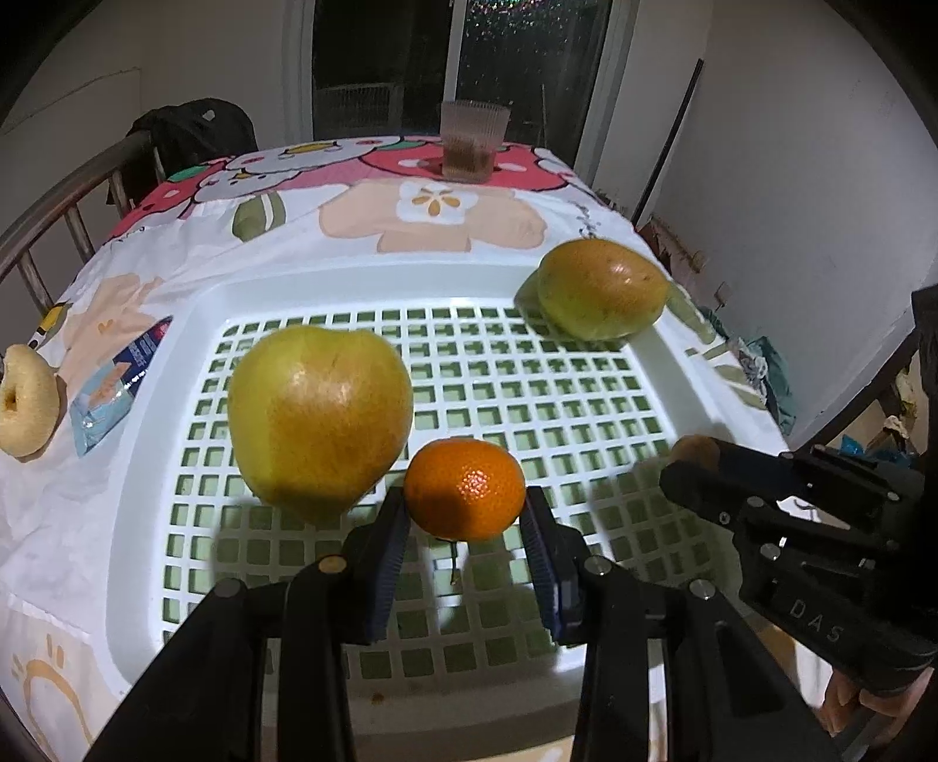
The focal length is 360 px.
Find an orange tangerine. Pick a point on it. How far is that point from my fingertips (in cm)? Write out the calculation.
Where the fingertips would meet: at (462, 498), depth ≈ 13.1 cm
Orange tangerine: at (465, 490), depth ≈ 9.8 cm
Forward = object depth - fingertip depth = 9.8 - 13.1 = -3.3 cm
Right of the fingertips ≈ 0.1 cm
Down from the fingertips ≈ -1.1 cm
Distance = √(forward² + right² + down²) = √((-3.3)² + 0.1² + (-1.1)²) = 3.5 cm
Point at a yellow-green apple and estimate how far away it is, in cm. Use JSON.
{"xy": [320, 419], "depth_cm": 10.3}
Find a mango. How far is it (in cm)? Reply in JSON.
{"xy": [601, 291], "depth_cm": 17.5}
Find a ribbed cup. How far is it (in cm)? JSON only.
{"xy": [473, 141], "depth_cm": 35.7}
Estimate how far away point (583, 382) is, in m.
0.20
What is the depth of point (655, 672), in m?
0.11
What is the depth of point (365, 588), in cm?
7.2
